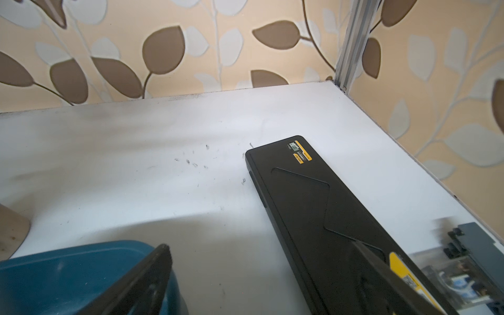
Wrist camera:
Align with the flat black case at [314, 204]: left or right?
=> right
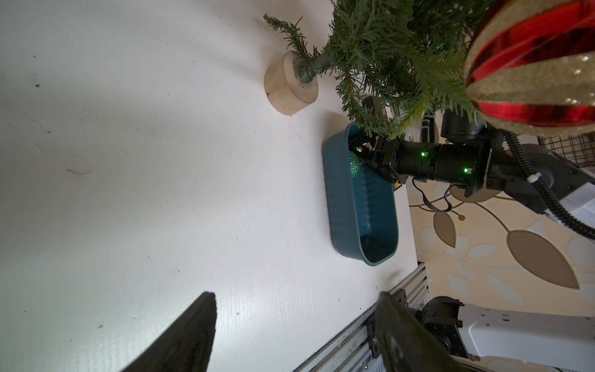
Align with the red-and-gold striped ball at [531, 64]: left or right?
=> right
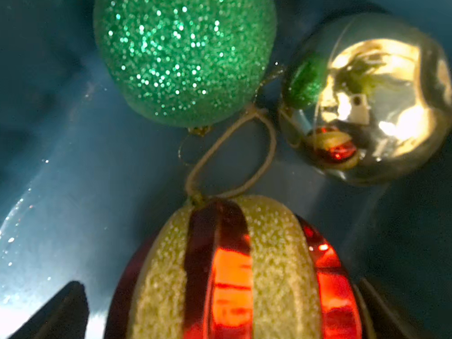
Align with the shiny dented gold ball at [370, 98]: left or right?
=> right
